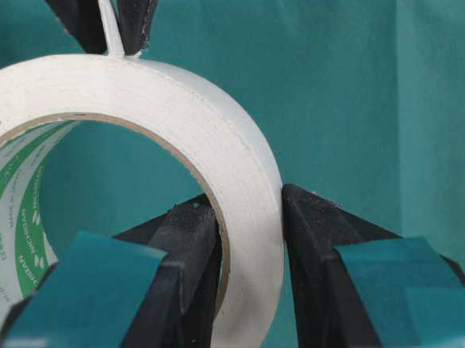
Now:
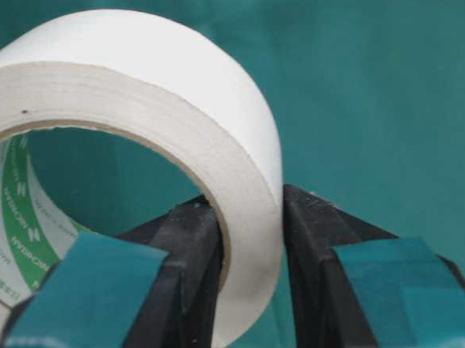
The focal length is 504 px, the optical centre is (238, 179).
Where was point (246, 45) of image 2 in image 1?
hidden
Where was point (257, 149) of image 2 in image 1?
moved
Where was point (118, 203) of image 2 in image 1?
out of view
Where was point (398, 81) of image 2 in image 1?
hidden
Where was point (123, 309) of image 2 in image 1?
on the gripper
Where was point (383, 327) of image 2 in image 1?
on the gripper
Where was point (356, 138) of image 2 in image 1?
[142, 202]
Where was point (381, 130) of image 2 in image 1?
[169, 196]
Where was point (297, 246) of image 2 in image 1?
on the gripper
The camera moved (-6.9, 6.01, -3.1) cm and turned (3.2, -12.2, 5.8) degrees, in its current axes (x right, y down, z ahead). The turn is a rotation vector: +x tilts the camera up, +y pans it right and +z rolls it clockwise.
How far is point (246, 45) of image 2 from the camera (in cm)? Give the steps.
Same point in image 1: hidden, so can't triangulate
Estimated depth ≈ 34.5 cm
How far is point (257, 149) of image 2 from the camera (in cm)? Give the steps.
Same point in image 1: it moved, so can't triangulate
Estimated depth ≈ 12.7 cm
